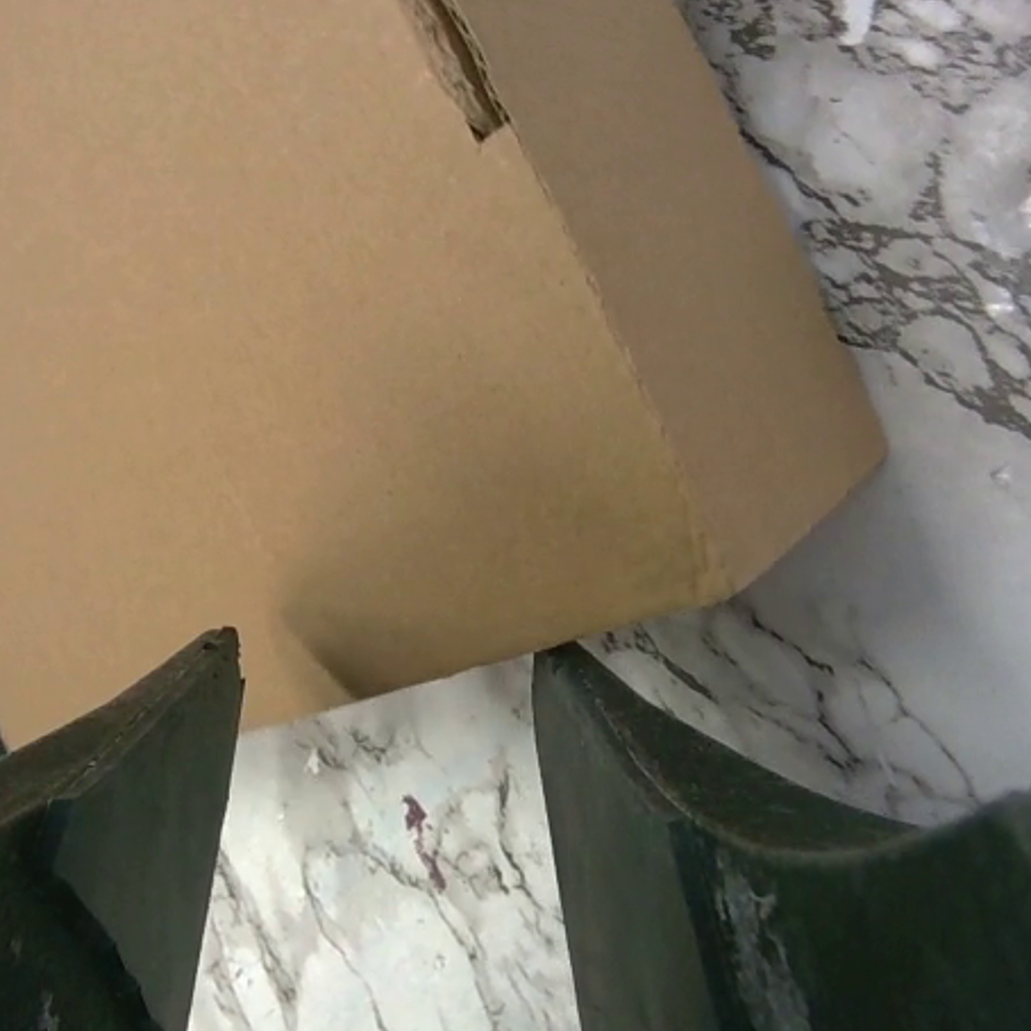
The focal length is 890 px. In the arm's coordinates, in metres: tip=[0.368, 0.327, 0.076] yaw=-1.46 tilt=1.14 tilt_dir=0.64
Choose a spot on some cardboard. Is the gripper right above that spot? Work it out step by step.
Cardboard: at (362, 321)
Spot straight below the gripper: (383, 647)
Gap right in the picture: about 0.014 m, ignoring height (the point only appears left of the landing spot because of the viewpoint)
Gap up in the picture: about 0.049 m
Picture right, in the arm's axes = (cos(yaw), sin(yaw)) = (cos(-1.46), sin(-1.46)) = (0.111, -0.994)
Picture up, in the arm's axes = (-sin(yaw), cos(yaw)) = (0.994, 0.111)
Move = gap right * picture right + gap up * picture up = 0.014 * (0.111, -0.994) + 0.049 * (0.994, 0.111) = (0.050, -0.008) m
Target = tip + move = (0.368, 0.327) + (0.050, -0.008) = (0.418, 0.319) m
Distance to move = sqrt(0.050^2 + (-0.008)^2) = 0.051 m
Lined up (within 0.02 m)? 0.051 >= 0.02, so no
